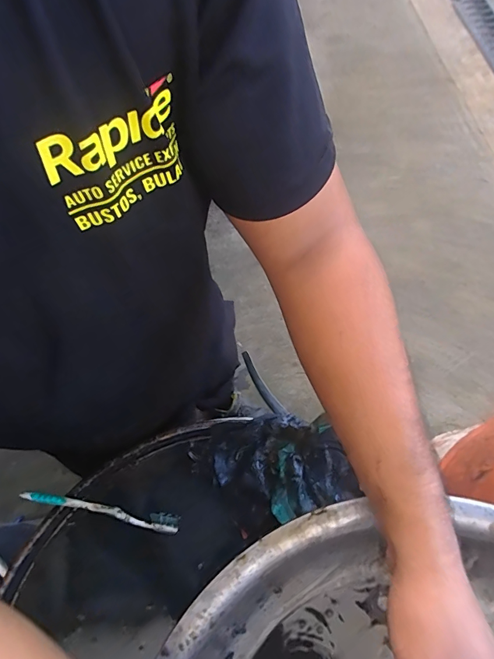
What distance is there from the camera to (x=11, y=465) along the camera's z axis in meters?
1.315

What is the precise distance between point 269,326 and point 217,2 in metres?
1.303

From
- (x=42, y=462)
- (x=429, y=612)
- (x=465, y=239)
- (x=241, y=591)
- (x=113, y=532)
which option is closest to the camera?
(x=429, y=612)

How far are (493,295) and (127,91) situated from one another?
166.9 cm

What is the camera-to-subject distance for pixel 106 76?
0.596 ft

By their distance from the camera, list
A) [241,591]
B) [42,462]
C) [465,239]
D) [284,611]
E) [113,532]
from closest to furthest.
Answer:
1. [241,591]
2. [284,611]
3. [113,532]
4. [42,462]
5. [465,239]

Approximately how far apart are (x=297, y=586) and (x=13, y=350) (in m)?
0.382

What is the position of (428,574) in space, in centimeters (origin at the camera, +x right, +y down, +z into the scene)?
(11.6, 15.6, 25.6)

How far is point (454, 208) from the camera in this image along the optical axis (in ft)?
5.420

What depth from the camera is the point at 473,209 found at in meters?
1.657

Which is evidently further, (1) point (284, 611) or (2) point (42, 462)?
(2) point (42, 462)

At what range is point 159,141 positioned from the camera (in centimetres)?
21.3

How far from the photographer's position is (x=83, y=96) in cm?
18.1

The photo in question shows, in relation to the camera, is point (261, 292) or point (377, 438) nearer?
point (377, 438)

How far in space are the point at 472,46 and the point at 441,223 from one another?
1.101 m

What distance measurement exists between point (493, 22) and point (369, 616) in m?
2.810

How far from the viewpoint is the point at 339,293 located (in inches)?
11.63

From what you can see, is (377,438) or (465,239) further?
(465,239)

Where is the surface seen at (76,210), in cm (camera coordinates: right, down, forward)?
(-9.2, -6.4, 21.5)

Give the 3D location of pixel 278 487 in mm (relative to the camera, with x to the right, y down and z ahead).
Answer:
(37, 189, 481)

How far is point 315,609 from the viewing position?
17.46 inches

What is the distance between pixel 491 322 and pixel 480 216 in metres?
0.451

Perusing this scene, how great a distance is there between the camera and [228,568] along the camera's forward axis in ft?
1.142
